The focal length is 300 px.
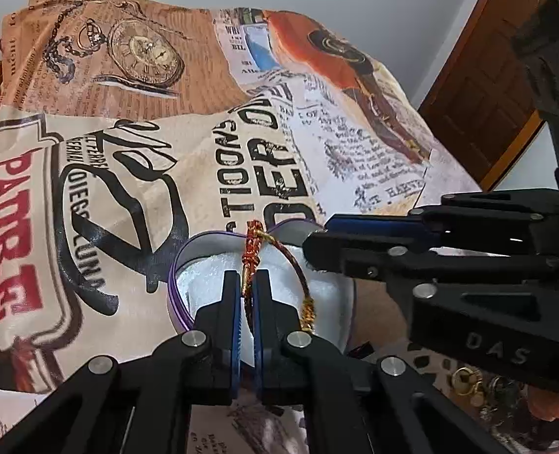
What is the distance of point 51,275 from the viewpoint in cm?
12.4

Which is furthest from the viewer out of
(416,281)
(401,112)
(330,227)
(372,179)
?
(401,112)

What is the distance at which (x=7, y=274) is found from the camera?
0.107 metres

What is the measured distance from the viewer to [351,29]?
53.46 inches

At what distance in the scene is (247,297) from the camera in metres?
0.121

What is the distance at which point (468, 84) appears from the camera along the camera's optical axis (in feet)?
5.083

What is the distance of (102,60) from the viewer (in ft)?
0.974

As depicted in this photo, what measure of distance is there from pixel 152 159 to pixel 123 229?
8.0 cm

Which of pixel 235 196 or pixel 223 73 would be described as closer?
pixel 235 196

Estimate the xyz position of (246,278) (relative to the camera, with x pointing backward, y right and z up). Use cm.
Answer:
(-12.8, -1.4, -2.2)

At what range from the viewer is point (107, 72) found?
0.986ft

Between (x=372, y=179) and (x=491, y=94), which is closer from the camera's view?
(x=372, y=179)

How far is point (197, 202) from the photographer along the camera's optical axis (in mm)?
195

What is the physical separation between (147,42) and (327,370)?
477 millimetres

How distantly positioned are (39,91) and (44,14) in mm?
138

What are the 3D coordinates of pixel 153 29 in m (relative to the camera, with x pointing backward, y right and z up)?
(-0.387, -0.203, 0.324)

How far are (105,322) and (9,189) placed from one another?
104mm

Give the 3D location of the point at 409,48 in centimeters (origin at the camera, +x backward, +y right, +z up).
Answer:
(-159.2, 88.6, 113.0)

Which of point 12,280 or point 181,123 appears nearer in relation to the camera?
point 12,280

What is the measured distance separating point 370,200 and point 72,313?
23.3 cm

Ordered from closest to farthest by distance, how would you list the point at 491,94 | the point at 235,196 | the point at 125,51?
the point at 235,196
the point at 125,51
the point at 491,94

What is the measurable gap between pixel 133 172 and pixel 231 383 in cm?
16.9

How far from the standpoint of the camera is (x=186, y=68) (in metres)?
0.408
